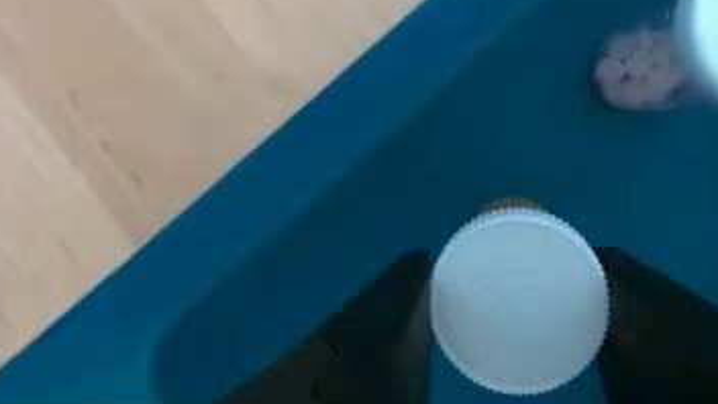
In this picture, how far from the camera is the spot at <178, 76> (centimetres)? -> 16 cm
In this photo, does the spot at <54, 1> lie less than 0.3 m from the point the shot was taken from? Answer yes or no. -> yes
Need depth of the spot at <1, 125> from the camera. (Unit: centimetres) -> 16 cm
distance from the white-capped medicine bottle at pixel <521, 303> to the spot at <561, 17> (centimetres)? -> 9 cm
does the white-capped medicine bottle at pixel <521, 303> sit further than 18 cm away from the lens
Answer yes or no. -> no
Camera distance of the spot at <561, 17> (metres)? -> 0.15 m
